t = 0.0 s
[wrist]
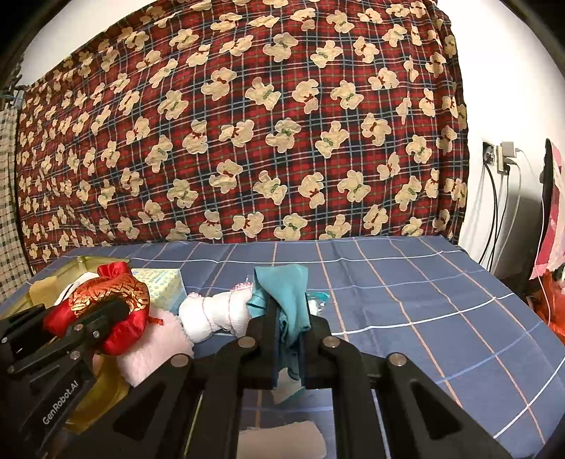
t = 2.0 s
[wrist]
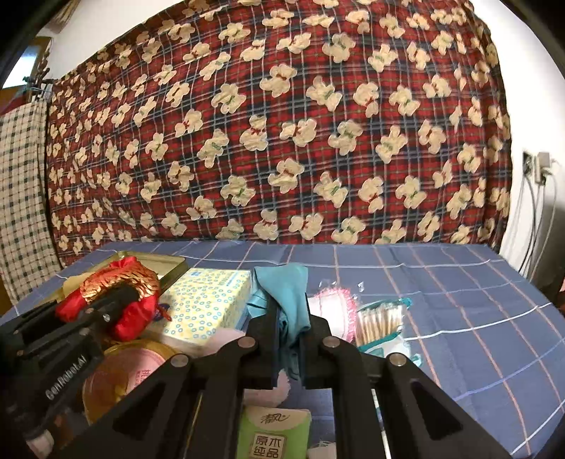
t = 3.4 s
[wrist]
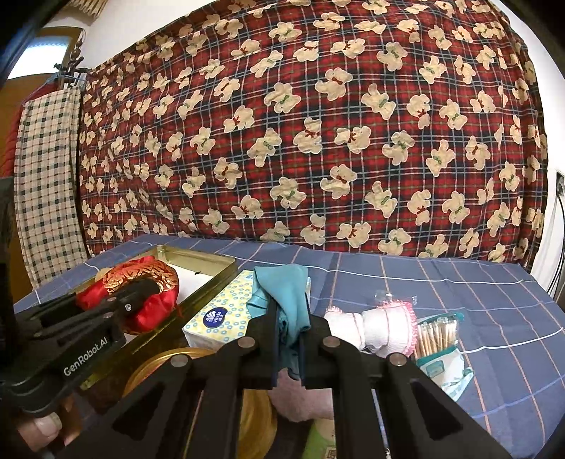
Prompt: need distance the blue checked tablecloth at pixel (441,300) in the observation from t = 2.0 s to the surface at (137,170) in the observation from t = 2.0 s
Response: Approx. 69.9 cm.

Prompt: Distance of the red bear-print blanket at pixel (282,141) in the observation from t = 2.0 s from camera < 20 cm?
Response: No.

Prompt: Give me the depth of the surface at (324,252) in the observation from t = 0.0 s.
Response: Approx. 43.3 cm.

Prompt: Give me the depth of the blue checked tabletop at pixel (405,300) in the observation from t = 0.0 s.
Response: Approx. 26.6 cm.

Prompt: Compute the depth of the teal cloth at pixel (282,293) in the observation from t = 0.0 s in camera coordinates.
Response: Approx. 10.4 cm.

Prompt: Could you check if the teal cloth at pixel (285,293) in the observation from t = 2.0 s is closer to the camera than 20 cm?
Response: Yes.

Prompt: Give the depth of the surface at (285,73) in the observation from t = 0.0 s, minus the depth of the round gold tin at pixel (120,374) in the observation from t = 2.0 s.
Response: 24.6 cm.

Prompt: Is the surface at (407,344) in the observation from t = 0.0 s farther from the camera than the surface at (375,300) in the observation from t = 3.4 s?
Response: No.

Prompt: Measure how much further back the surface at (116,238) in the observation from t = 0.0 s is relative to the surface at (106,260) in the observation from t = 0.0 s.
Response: Approx. 17.1 cm.

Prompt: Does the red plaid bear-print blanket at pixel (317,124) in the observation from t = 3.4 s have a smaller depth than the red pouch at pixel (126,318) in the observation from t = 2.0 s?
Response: No.

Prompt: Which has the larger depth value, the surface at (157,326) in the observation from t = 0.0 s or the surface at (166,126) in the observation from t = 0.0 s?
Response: The surface at (166,126) in the observation from t = 0.0 s.

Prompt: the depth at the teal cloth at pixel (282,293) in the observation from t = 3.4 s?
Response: Approx. 10.5 cm.

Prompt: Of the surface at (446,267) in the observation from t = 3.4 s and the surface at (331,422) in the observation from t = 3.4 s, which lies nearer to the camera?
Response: The surface at (331,422) in the observation from t = 3.4 s.

